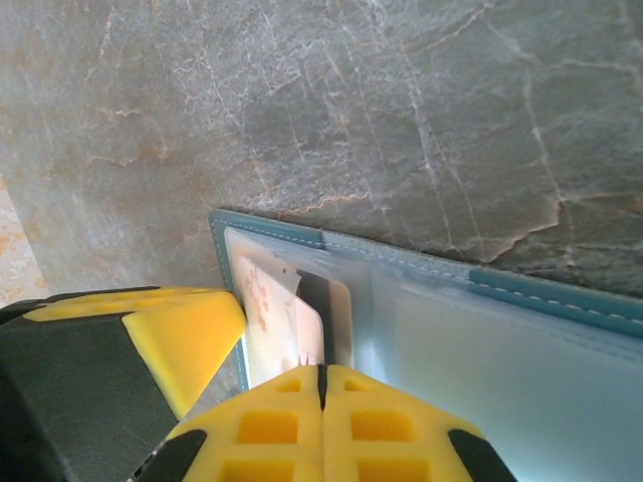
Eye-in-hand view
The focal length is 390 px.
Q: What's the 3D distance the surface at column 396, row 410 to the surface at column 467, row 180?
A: Around 4.6 centimetres.
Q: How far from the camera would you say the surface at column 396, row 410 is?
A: Around 7.0 centimetres.
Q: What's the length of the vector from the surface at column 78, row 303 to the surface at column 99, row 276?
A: Around 18.3 centimetres.
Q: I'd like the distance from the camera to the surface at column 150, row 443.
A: Around 11.3 centimetres.
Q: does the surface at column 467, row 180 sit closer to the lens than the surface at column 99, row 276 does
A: Yes.
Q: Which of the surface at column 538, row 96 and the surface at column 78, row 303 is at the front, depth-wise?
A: The surface at column 538, row 96.
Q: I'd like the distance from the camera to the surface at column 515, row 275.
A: Around 7.7 centimetres.
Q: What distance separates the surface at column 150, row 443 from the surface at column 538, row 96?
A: Around 12.9 centimetres.
